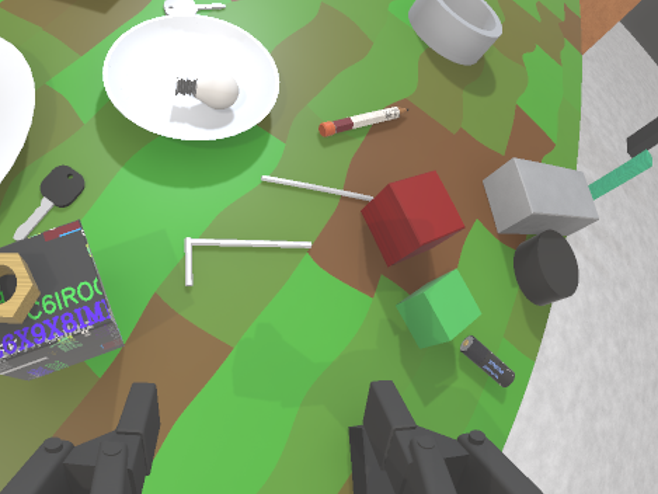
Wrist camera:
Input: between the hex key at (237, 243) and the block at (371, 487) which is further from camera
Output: the hex key
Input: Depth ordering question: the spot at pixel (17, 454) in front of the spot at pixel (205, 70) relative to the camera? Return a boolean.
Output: true
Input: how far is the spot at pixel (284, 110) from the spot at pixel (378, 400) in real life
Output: 10.0 inches
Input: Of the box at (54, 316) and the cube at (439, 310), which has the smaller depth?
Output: the box
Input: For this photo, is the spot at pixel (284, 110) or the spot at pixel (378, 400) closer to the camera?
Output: the spot at pixel (378, 400)
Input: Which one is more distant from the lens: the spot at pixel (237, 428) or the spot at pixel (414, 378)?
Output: the spot at pixel (414, 378)
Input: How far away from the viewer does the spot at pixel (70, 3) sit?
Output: 11.4 inches
